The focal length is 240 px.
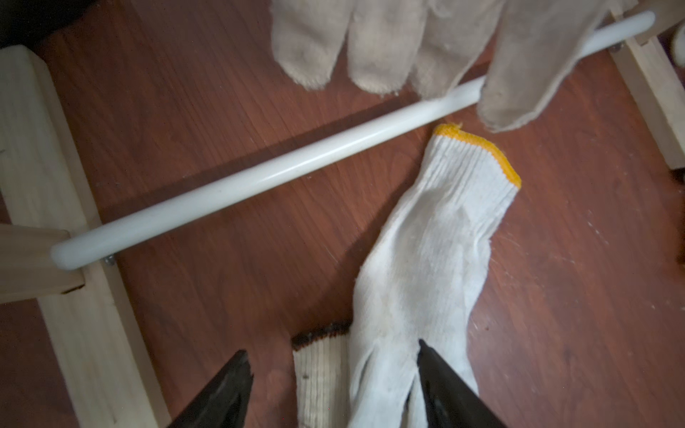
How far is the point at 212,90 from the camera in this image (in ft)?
0.50

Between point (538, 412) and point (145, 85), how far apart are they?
32.3cm

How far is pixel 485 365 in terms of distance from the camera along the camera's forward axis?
0.16m

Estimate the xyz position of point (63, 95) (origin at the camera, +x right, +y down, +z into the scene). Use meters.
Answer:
(-0.158, -0.068, 0.139)

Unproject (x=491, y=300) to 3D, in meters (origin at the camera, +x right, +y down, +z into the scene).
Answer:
(0.106, 0.051, 0.165)

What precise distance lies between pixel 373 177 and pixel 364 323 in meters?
0.09

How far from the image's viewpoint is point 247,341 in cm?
14.1

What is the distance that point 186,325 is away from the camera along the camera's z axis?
13.6cm

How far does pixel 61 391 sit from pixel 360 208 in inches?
7.30

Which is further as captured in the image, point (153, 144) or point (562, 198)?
point (562, 198)

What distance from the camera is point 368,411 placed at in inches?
4.52

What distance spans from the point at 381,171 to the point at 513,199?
102mm

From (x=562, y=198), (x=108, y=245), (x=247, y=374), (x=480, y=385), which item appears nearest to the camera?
(x=247, y=374)

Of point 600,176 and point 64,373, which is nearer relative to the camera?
point 64,373

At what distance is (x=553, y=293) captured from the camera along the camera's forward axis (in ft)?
0.57

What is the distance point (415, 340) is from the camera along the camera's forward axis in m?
0.13

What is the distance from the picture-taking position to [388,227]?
14.7 cm

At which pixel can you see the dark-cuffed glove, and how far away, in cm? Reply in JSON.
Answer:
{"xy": [319, 371], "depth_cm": 12.6}
